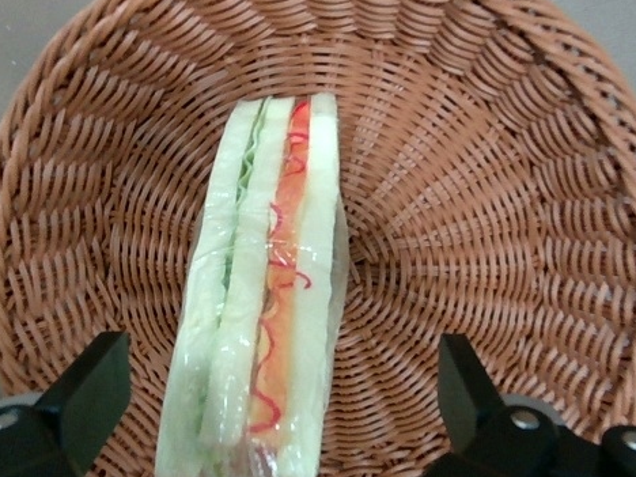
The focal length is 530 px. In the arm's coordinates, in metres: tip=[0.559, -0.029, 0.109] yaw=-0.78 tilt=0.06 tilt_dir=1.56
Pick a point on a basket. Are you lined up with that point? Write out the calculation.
Basket: at (506, 189)
Going straight down, the gripper lands at: (288, 338)
Offset right in the picture ≈ 0.095 m
Offset up in the picture ≈ 0.032 m
Picture right, in the arm's axes = (cos(yaw), sin(yaw)) = (cos(-0.78), sin(-0.78)) = (0.711, -0.703)
Picture up, in the arm's axes = (-sin(yaw), cos(yaw)) = (0.703, 0.711)
Move = offset right × picture right + offset up × picture up = 0.095 × (0.711, -0.703) + 0.032 × (0.703, 0.711) = (0.090, -0.044) m
New position = tip + move = (0.559, -0.029) + (0.090, -0.044) = (0.649, -0.073) m
Length of the move = √(0.090² + (-0.044)²) = 0.100 m
Lined up (within 0.02 m)? 0.100 ≥ 0.02, so no
